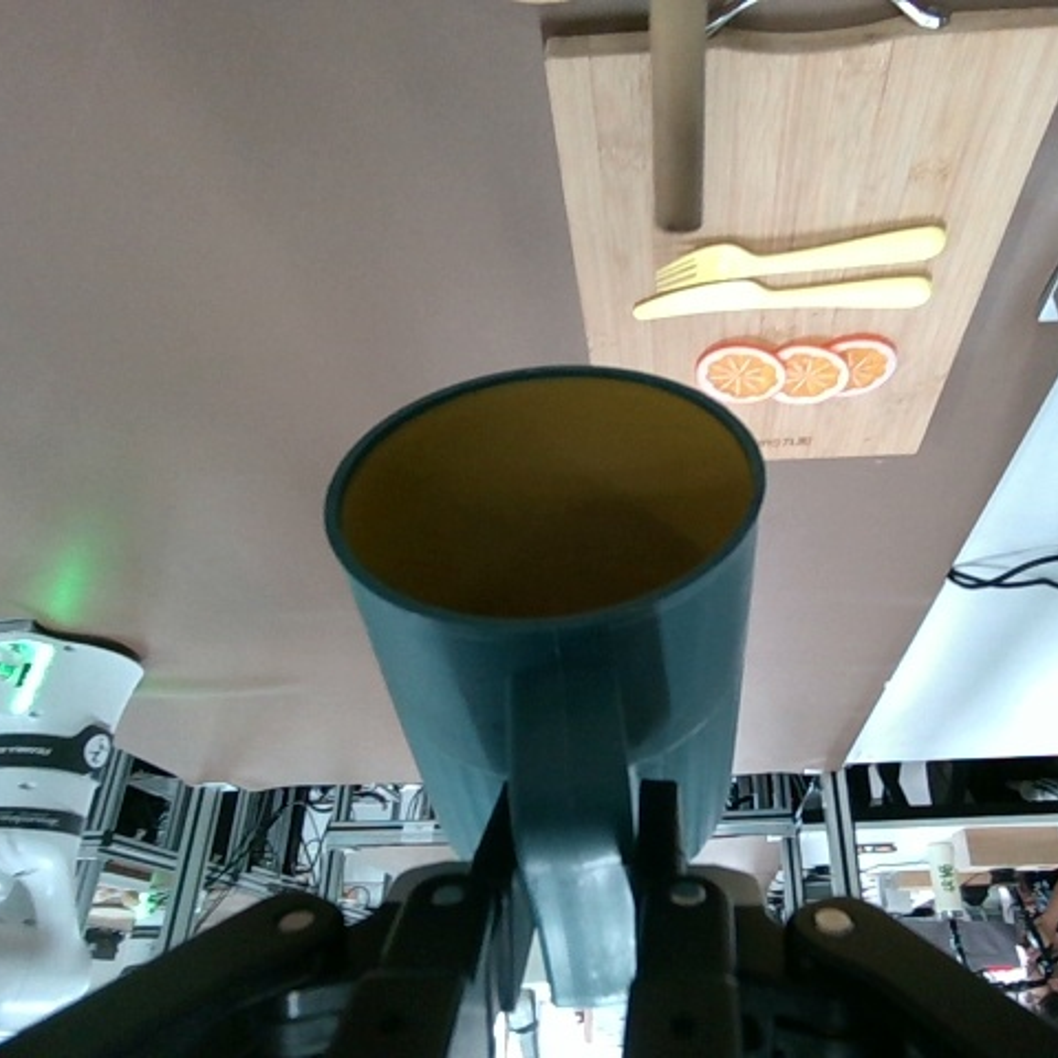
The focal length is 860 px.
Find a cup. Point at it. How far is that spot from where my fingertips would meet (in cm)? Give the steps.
Where the fingertips would meet: at (588, 861), depth ≈ 16.4 cm
Cup: at (543, 530), depth ≈ 20.8 cm
Forward = object depth - fingertip depth = 20.8 - 16.4 = 4.4 cm
Right of the fingertips ≈ -1.4 cm
Down from the fingertips ≈ -6.4 cm
Straight-line distance = sqrt(forward^2 + right^2 + down^2) = sqrt(4.4^2 + (-1.4)^2 + (-6.4)^2) = 7.9 cm
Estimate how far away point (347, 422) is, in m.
0.630
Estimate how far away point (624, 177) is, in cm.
43.0
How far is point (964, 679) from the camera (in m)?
1.164
